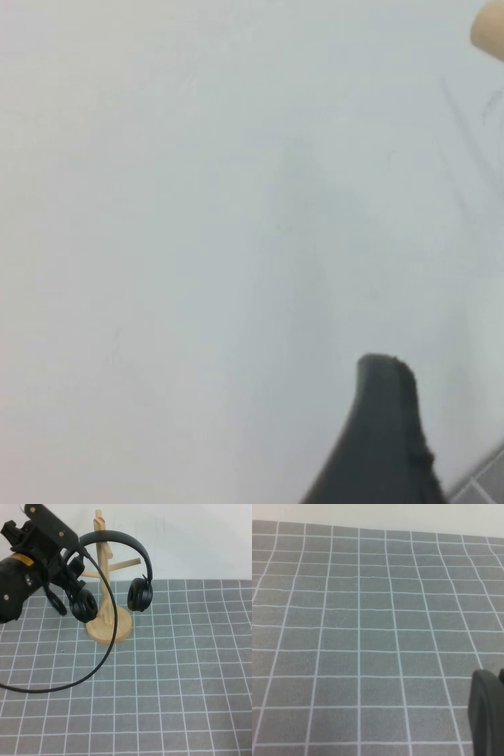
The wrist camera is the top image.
What's the as-the-crow-flies distance from the spot at pixel (x=319, y=217) to the spot at pixel (x=387, y=92) (mm)? Best guess: 59 millimetres.
How far is the spot at pixel (x=65, y=8) from the spot at pixel (x=65, y=218) (mm)? ~74 millimetres
Who's farther from the camera here, the spot at pixel (x=387, y=92) or the spot at pixel (x=356, y=473)? It's the spot at pixel (x=387, y=92).
I want to know how far the spot at pixel (x=65, y=218) is from the camera. Give it in mm. Roughly 302 millimetres from the viewpoint.
What's the depth of the spot at pixel (x=120, y=444) in this frame (mm)? 353 millimetres or so.
